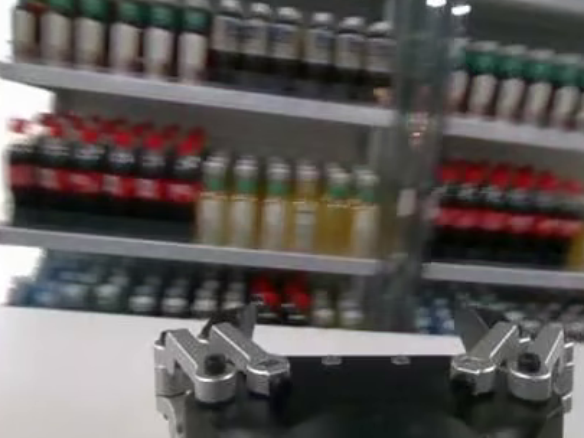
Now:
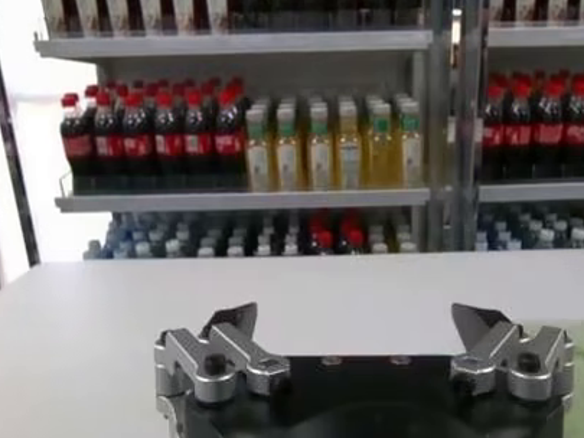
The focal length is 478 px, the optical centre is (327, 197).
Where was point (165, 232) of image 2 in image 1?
[99, 276]
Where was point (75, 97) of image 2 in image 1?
[23, 123]
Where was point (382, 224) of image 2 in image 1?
[327, 289]
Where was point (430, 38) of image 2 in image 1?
[391, 117]
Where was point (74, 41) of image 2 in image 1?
[36, 67]
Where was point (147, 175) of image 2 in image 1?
[92, 214]
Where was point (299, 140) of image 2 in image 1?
[255, 197]
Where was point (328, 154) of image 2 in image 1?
[282, 215]
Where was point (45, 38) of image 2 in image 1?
[7, 59]
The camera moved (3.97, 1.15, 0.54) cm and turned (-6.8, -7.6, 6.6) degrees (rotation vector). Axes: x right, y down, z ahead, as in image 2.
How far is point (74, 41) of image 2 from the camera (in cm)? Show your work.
Match in image 1: (36, 67)
Lens distortion: small
Corrected for the turn = (36, 67) rotated by (6.8, 7.6, -6.6) degrees = (93, 46)
Disparity in x = 93 - 74 = 19 px
Pixels from centre = 93 - 327 = -234 px
Depth = (focal length * move right - pixels from centre * move ahead) / disparity = (478 * 3.97 - (-234) * 0.54) / 19 = (1897.66 - (-126.36)) / 19 = 2024.02 / 19 = 106.5 cm
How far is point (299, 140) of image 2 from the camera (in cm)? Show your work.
Match in image 1: (255, 197)
Lens distortion: small
Corrected for the turn = (255, 197) rotated by (6.8, 7.6, -6.6) degrees = (316, 145)
Disparity in x = 316 - 299 = 17 px
Pixels from centre = 316 - 327 = -11 px
Depth = (focal length * move right - pixels from centre * move ahead) / disparity = (478 * 3.97 - (-11) * 0.54) / 17 = (1897.66 - (-5.94)) / 17 = 1903.6 / 17 = 112.0 cm
